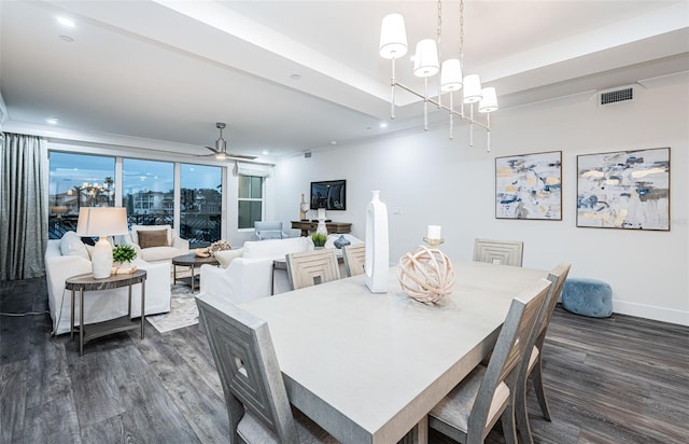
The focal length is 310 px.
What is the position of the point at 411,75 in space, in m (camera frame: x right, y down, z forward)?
(0.74, -1.61, 3.43)

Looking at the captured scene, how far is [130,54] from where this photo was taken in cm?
281

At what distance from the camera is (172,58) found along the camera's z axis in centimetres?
289

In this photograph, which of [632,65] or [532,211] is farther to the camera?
[532,211]

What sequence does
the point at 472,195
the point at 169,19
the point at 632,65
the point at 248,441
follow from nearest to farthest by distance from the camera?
the point at 248,441 → the point at 169,19 → the point at 632,65 → the point at 472,195

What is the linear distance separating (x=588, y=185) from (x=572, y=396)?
2.65 metres

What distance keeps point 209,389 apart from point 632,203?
4.52 meters

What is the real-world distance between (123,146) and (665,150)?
8204 mm

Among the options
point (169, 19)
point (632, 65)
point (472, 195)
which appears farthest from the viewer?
point (472, 195)

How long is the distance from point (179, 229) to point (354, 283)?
640cm

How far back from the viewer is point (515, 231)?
424cm

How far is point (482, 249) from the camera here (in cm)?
295

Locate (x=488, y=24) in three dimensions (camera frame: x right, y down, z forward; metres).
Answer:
(1.16, -1.59, 2.50)

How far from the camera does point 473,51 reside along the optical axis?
2945 mm

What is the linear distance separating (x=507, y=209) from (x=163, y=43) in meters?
4.31

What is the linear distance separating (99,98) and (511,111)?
540 centimetres

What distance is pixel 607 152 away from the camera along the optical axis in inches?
140

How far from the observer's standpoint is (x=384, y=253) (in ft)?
5.49

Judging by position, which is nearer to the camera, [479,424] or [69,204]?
[479,424]

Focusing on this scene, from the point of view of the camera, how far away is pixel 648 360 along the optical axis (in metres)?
2.52

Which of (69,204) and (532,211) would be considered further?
(69,204)

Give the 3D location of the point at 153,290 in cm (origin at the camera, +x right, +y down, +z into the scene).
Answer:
(-207, 74, 335)

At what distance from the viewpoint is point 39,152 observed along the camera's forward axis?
5.25 m
